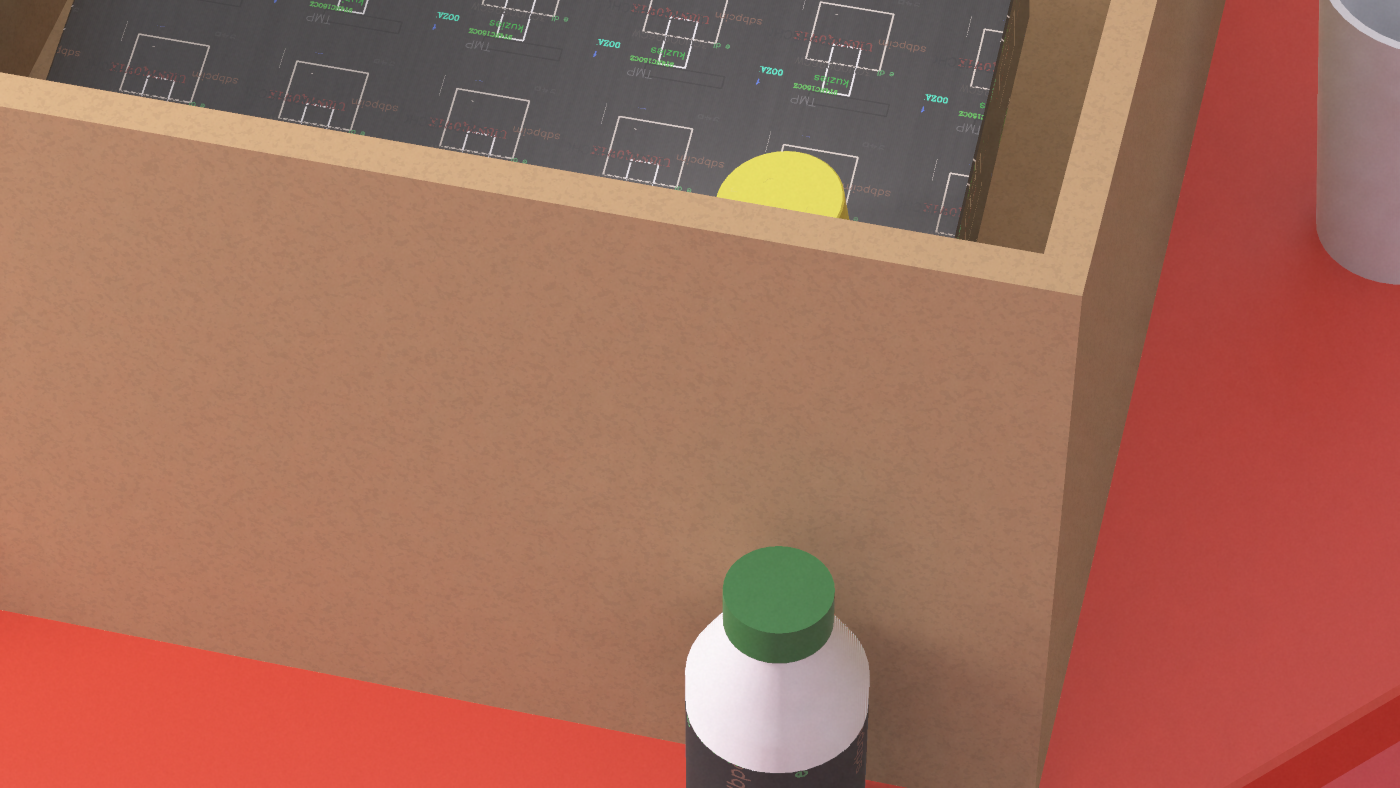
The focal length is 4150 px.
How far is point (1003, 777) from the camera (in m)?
1.197
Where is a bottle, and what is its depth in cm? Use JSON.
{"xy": [777, 682], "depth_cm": 111.2}
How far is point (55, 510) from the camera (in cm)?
121.3
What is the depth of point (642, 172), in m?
1.274
